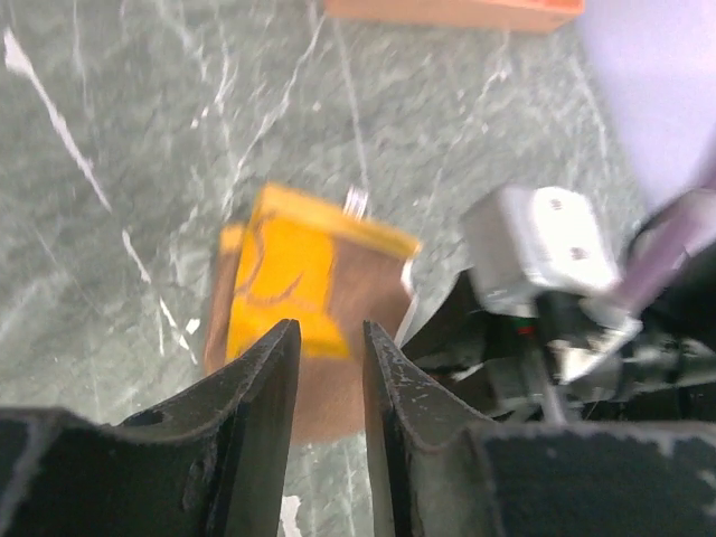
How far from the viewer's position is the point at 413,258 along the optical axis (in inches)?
14.66

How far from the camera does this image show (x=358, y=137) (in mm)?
364

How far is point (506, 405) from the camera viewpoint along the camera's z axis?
19.5cm

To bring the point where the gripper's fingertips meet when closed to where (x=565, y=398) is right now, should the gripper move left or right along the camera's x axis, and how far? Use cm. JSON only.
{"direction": "right", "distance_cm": 9.5}

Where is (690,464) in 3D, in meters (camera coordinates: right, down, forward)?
(0.022, 0.013, 0.032)

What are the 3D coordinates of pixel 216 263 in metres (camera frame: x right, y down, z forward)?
(-0.084, -0.003, 0.284)

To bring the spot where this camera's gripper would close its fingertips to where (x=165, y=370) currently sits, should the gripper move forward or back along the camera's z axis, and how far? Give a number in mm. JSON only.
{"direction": "forward", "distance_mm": 109}

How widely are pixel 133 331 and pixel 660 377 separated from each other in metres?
0.260

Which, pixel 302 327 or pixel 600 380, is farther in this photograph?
pixel 302 327

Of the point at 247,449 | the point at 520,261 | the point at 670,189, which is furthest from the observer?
the point at 670,189

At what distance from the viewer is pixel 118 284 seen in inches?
9.88

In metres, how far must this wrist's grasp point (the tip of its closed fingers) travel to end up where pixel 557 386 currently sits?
0.106

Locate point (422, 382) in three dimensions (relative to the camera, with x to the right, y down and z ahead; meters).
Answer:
(0.013, 0.022, 0.094)

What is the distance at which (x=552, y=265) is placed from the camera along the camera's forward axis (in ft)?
0.500

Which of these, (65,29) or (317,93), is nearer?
(65,29)

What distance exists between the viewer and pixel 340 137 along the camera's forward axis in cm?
35.5

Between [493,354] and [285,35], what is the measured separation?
0.260 m

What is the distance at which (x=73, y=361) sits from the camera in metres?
0.234

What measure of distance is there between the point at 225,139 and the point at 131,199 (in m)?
0.071

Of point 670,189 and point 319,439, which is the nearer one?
point 319,439

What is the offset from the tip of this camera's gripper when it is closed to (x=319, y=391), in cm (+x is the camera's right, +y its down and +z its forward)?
(-1.5, 5.7, 14.7)

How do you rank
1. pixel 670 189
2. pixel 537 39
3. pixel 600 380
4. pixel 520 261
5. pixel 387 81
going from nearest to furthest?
pixel 520 261 → pixel 600 380 → pixel 387 81 → pixel 537 39 → pixel 670 189

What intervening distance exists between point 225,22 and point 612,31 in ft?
1.748

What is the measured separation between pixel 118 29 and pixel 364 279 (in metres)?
0.210

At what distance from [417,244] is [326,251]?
0.093 meters

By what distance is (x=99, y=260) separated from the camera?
0.247 meters

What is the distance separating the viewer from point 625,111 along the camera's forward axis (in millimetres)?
634
